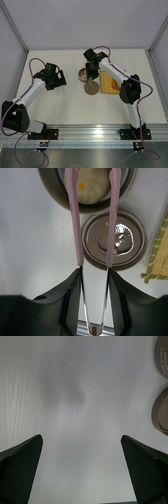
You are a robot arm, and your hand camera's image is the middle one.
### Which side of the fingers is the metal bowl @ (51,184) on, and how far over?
5.7 cm left

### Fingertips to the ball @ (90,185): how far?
10.4 cm

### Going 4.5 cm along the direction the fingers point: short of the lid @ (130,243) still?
Yes

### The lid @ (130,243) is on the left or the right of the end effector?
Right

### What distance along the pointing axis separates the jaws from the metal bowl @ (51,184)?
10.3 cm

